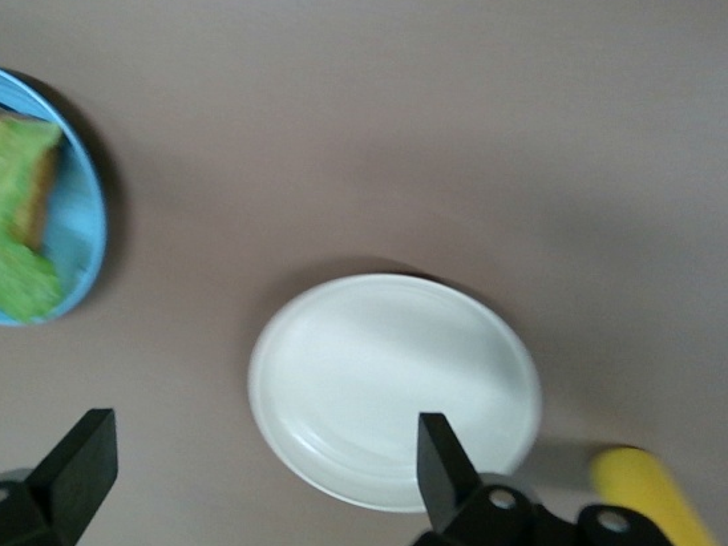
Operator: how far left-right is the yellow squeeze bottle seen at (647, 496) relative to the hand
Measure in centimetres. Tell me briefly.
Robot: Close to 23.9cm to the right.
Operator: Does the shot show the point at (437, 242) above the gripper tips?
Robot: Yes.
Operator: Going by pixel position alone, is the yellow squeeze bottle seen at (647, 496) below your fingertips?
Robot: Yes.
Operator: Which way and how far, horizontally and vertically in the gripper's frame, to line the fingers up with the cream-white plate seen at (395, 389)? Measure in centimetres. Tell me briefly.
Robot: Move 7.8cm to the right and 7.7cm down.
